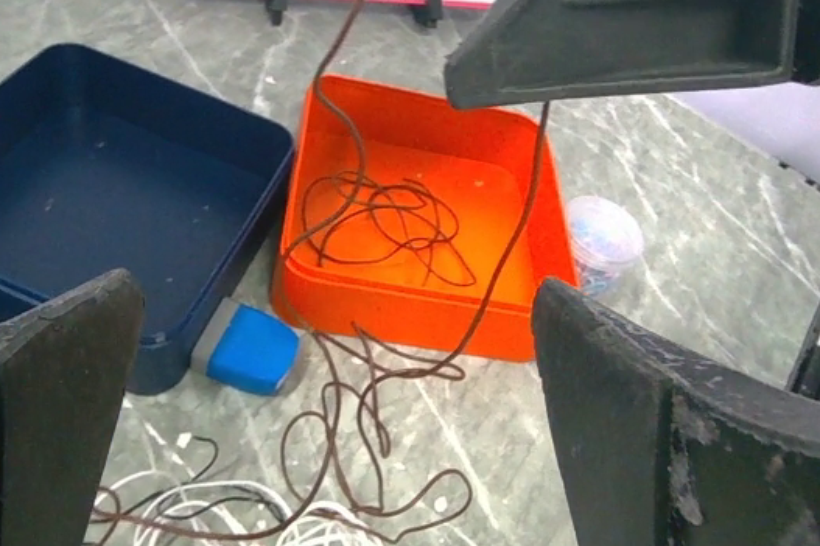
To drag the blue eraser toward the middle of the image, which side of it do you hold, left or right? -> right
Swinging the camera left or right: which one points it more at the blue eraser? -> left
